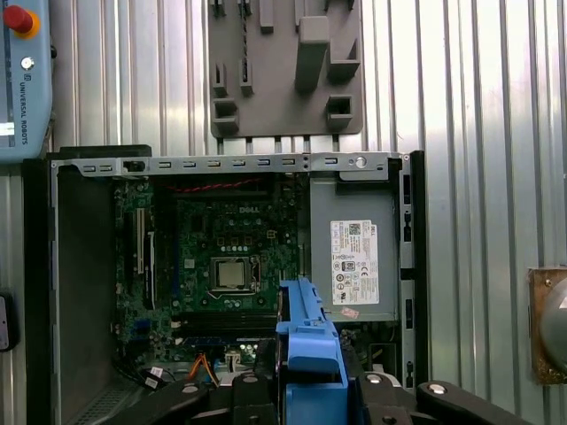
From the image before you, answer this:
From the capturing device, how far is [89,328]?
384mm

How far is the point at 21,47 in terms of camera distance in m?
0.445

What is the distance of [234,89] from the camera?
18.72 inches

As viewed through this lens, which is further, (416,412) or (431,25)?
(431,25)

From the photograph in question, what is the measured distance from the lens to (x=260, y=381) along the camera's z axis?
4.18 inches

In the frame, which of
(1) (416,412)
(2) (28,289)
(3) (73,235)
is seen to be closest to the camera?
(1) (416,412)

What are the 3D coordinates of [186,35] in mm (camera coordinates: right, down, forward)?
(-135, -252, 485)

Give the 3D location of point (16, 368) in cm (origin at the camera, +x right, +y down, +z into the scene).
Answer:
(-37.3, 21.3, 48.4)

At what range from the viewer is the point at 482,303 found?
0.478 meters

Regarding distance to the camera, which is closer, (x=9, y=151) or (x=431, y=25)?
(x=9, y=151)

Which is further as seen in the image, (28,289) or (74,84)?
(74,84)

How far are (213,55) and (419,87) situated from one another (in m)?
0.286

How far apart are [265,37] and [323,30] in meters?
0.165

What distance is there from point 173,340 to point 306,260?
205 mm

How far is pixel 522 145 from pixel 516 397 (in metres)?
0.347

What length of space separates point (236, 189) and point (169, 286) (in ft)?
0.620

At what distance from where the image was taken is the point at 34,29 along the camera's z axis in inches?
17.48

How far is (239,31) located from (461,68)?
0.310 m

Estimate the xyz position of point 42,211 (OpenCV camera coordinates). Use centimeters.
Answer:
(-21.7, -0.5, 31.3)

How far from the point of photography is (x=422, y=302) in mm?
309

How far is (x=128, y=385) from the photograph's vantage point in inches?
17.33

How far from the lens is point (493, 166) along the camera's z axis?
18.88 inches

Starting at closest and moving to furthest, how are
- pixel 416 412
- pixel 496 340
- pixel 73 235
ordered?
pixel 416 412, pixel 73 235, pixel 496 340
